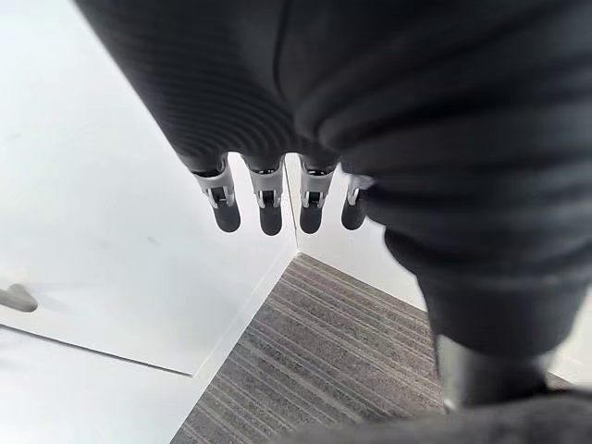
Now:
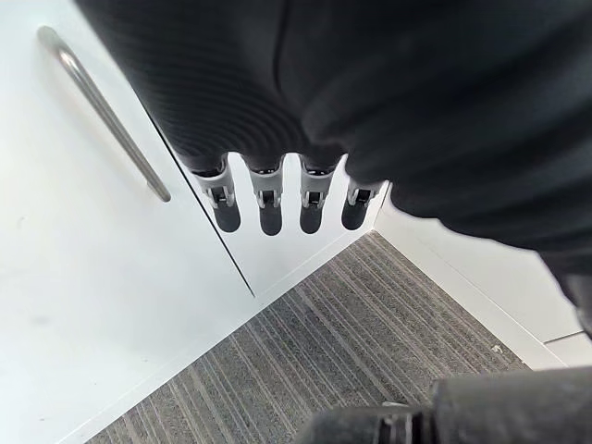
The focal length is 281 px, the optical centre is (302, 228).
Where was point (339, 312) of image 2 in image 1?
[292, 350]
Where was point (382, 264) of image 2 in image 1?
[320, 284]
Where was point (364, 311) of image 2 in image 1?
[316, 340]
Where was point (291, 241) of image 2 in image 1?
[209, 307]
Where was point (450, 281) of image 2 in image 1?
[386, 281]
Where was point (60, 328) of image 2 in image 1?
out of view
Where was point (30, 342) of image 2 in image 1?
out of view
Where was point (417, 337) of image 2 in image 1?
[373, 348]
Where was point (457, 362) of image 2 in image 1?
[417, 359]
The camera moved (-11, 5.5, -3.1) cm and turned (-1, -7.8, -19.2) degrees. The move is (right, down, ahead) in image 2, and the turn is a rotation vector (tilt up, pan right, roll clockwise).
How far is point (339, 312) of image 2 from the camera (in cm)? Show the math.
Same point in image 1: (292, 350)
Lens distortion: small
Corrected for the turn = (292, 350) rotated by (1, 7.8, 19.2) degrees = (291, 340)
Disparity in x = 291 − 339 = -48 px
Pixels from centre = 291 − 302 = -11 px
Depth = (focal length × move right − pixels from centre × move ahead) ÷ disparity = (281 × (-11) − (-11) × (-3.1)) ÷ (-48) = (-3091 − 34.1) ÷ (-48) = -3125.1 ÷ (-48) = 65.1 cm
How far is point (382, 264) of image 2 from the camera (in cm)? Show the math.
Same point in image 1: (320, 284)
Lens distortion: small
Corrected for the turn = (320, 284) rotated by (1, 7.8, 19.2) degrees = (339, 289)
Disparity in x = 339 − 382 = -43 px
Pixels from centre = 339 − 302 = 37 px
Depth = (focal length × move right − pixels from centre × move ahead) ÷ disparity = (281 × (-11) − 37 × (-3.1)) ÷ (-43) = (-3091 − (-114.7)) ÷ (-43) = -2976.3 ÷ (-43) = 69.2 cm
